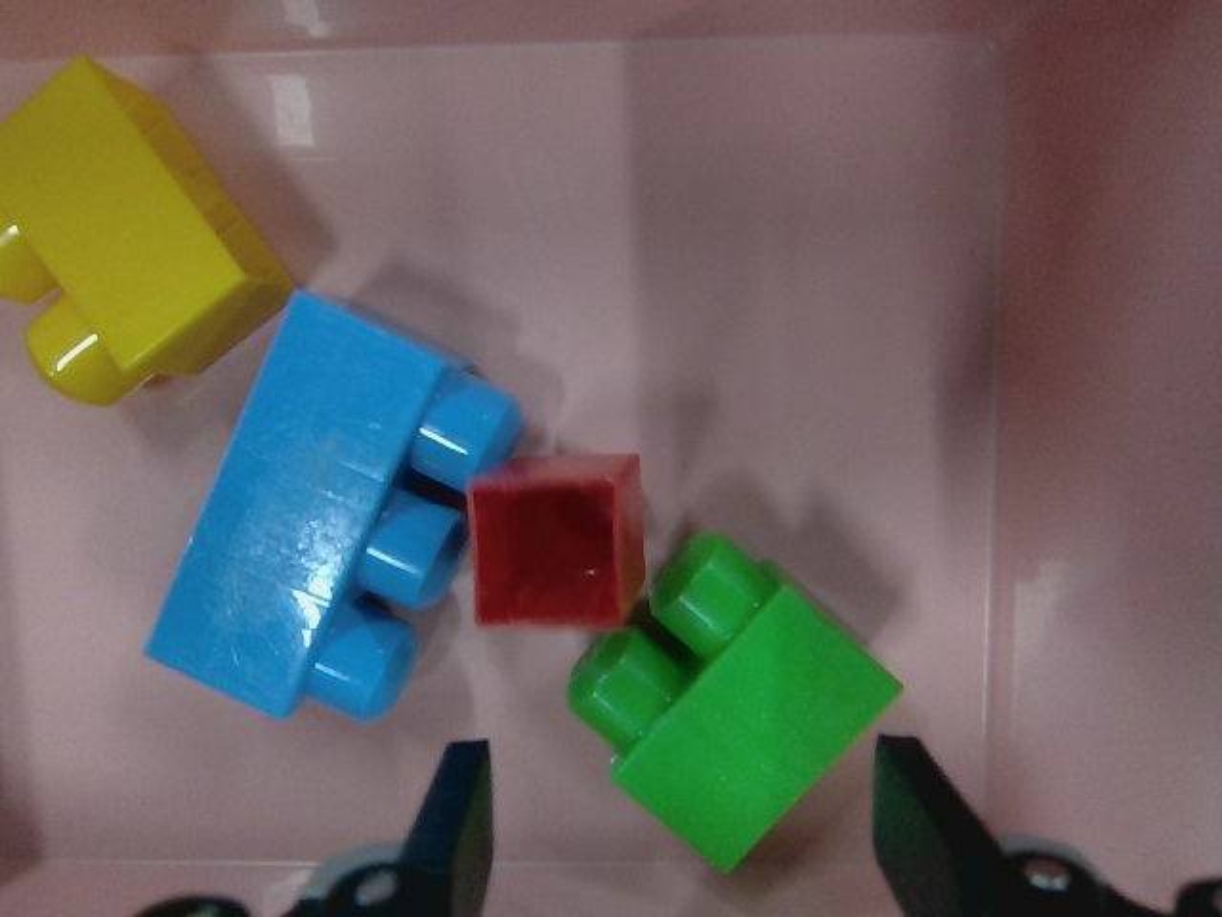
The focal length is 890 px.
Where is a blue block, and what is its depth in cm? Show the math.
Pixel: (312, 530)
Endpoints: (259, 707), (417, 340)
Size in the image = sqrt((417 - 259)^2 + (707 - 340)^2) = 400 px
Real size ≈ 9.4 cm
Depth = focal length * real size / size in the image = 890 * 9.4 / 400 = 20.9 cm
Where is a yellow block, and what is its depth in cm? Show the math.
Pixel: (117, 218)
Endpoints: (23, 298), (205, 165)
Size in the image = sqrt((205 - 23)^2 + (298 - 165)^2) = 225 px
Real size ≈ 5.6 cm
Depth = focal length * real size / size in the image = 890 * 5.6 / 225 = 22.2 cm
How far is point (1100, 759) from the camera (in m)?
0.192
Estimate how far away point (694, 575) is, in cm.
21.1
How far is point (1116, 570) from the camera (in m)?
0.185
